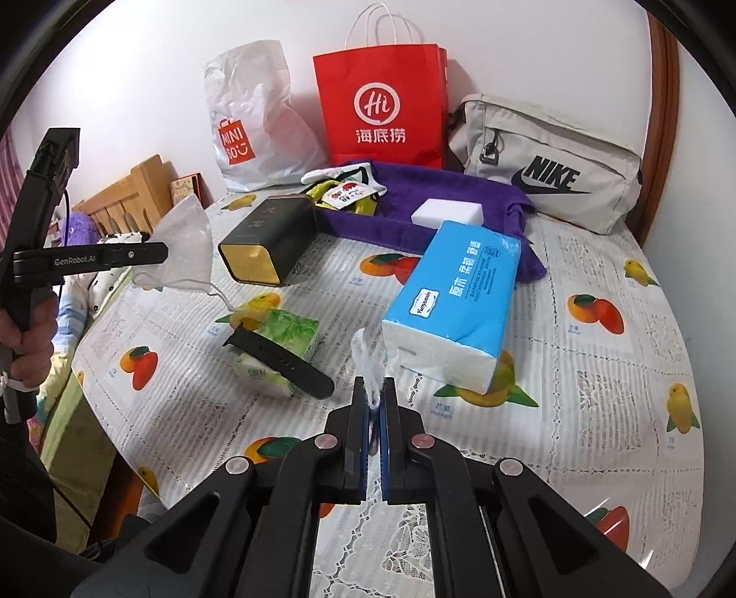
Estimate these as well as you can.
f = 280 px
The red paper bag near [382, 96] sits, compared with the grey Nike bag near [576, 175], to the left in the photo.
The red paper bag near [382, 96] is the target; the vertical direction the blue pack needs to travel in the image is up.
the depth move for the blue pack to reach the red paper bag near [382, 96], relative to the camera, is farther
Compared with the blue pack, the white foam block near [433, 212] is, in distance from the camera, farther.
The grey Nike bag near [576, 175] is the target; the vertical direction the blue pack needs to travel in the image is up.
